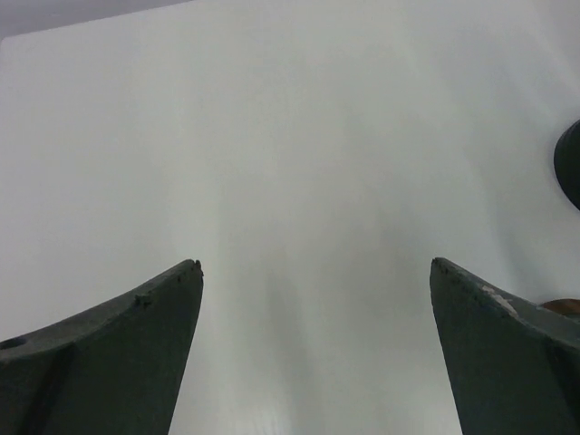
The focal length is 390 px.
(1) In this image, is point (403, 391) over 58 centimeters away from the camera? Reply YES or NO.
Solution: NO.
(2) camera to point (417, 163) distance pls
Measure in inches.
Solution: Around 12.6 inches.
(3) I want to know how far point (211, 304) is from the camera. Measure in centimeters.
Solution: Around 28.6 centimeters.
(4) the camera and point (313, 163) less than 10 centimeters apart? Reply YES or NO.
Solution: NO.
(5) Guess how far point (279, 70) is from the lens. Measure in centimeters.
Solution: Around 37.1 centimeters.
